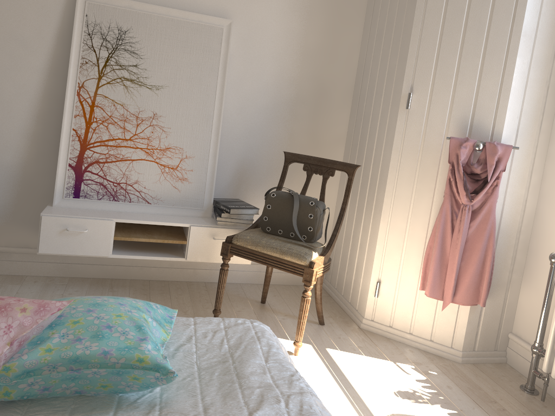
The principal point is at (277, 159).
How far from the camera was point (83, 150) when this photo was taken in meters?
2.60

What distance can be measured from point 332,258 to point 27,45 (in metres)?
2.19

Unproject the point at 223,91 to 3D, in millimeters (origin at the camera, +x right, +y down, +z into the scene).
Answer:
(-319, -399, 2800)

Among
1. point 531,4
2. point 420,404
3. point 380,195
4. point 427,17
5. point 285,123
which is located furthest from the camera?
point 285,123

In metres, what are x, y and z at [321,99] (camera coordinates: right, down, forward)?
(0.28, -0.38, 3.05)

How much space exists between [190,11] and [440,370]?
232 cm

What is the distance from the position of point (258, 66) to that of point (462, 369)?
1978 mm

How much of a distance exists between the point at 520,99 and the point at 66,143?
7.63 feet

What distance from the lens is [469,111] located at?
2367 mm

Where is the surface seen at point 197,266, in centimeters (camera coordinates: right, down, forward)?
(-50, 66, 297)

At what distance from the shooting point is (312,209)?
237cm

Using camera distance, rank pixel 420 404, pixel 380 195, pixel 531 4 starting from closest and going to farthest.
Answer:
pixel 420 404
pixel 531 4
pixel 380 195

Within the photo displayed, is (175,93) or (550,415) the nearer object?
(550,415)

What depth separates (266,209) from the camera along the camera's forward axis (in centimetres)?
245

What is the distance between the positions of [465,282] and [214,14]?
2.00 m

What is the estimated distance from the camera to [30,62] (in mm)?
2577

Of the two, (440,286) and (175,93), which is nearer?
(440,286)

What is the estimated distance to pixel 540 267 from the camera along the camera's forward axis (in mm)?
2346

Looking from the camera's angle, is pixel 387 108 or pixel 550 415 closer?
pixel 550 415

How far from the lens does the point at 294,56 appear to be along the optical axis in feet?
9.74

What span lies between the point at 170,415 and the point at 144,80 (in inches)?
83.1

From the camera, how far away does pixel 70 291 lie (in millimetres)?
2576

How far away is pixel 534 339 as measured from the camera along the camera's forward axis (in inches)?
91.9
